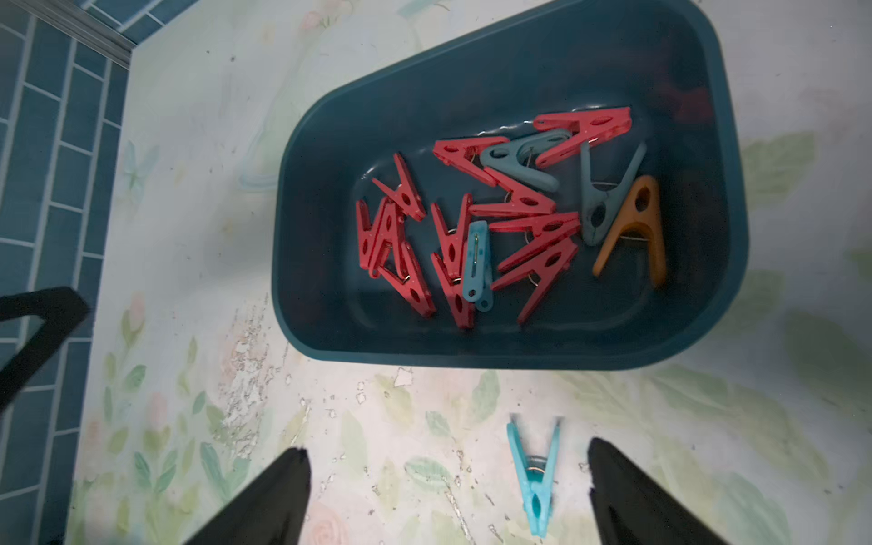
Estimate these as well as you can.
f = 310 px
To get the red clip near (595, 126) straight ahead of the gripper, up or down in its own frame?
For pointing at the red clip near (595, 126), the required vertical shift in the gripper's frame is up.

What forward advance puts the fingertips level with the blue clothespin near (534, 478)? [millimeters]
Depth-wise, along the approach, the blue clothespin near (534, 478) lies in front of the fingers by 52 mm.

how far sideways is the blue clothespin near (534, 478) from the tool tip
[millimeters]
Measured left/right from the fingertips, the blue clothespin near (534, 478) sits 55 mm right.

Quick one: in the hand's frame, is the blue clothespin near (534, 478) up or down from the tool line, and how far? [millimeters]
The TCP, moving up or down in the gripper's own frame to center on the blue clothespin near (534, 478), needs to go 90 mm down.

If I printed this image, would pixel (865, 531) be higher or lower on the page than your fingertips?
Pixel (865, 531) is lower in the image.

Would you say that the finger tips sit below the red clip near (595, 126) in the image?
Yes.

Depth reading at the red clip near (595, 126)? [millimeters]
Relative to the camera, the red clip near (595, 126) sits at a depth of 189 mm.

